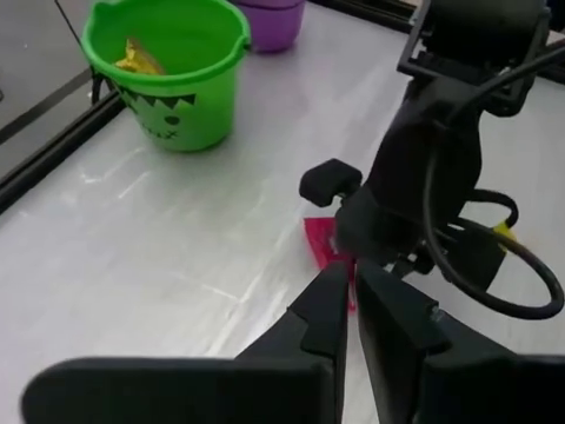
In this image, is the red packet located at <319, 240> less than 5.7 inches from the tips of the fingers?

nope

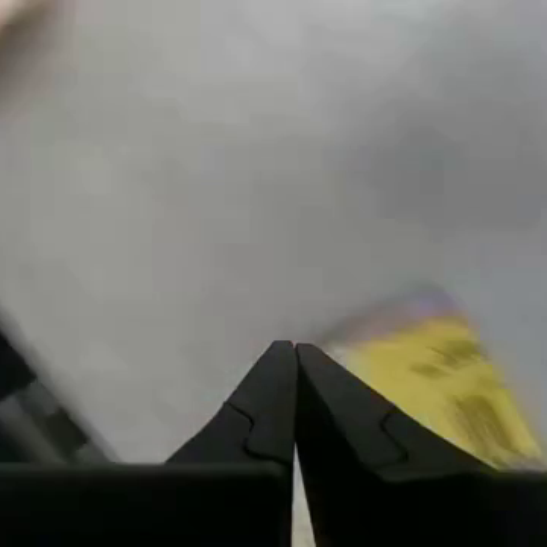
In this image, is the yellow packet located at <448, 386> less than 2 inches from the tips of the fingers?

nope

